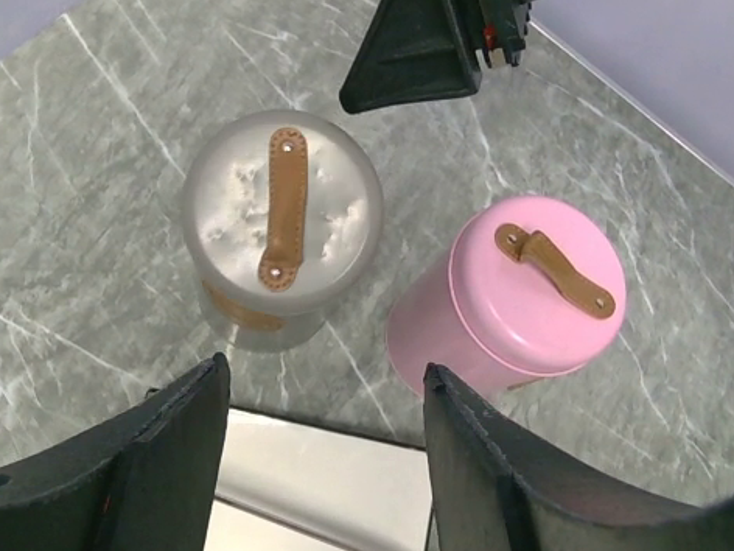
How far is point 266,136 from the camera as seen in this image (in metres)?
0.323

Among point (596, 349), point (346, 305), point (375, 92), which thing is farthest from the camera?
point (346, 305)

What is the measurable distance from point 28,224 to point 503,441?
0.451 meters

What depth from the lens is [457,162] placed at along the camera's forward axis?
56.3 centimetres

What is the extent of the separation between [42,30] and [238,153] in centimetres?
30.8

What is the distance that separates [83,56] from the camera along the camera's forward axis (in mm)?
504

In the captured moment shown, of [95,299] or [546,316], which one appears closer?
[546,316]

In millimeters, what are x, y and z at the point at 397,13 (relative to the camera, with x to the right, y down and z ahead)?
(14, -123, 293)

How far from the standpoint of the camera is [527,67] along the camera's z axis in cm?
62.4

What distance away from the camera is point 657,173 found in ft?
2.040

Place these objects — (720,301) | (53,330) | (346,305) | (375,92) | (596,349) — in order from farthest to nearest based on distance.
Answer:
(720,301)
(346,305)
(53,330)
(596,349)
(375,92)

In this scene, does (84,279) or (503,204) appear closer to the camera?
(503,204)

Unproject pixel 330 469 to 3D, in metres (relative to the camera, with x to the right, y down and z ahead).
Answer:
(-0.026, 0.138, 0.428)

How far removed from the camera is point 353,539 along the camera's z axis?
0.418m

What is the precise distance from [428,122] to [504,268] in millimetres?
265

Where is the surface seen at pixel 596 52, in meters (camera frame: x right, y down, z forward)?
(0.243, -0.236, 0.661)

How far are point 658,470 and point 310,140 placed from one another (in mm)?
407

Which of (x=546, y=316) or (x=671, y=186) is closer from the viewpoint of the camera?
(x=546, y=316)

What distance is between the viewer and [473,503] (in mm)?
91

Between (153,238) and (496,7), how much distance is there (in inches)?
12.14

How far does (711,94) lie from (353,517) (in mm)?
554

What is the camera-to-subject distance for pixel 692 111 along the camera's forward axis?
65.8 cm

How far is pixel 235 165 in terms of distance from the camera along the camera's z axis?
316 millimetres
